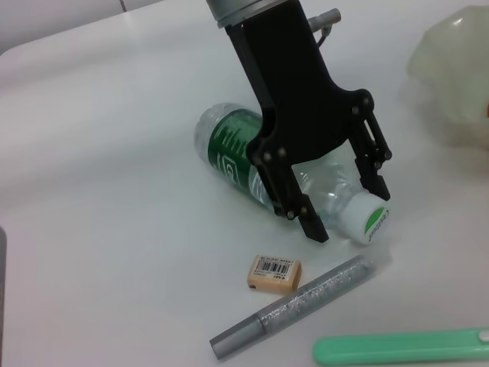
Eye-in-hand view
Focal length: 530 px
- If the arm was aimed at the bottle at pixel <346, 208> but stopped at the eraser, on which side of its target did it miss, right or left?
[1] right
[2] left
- [2] left
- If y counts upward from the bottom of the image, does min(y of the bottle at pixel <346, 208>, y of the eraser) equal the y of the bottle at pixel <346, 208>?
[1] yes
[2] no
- [2] no
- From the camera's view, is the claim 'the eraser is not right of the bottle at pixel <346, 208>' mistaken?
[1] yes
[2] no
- [2] no
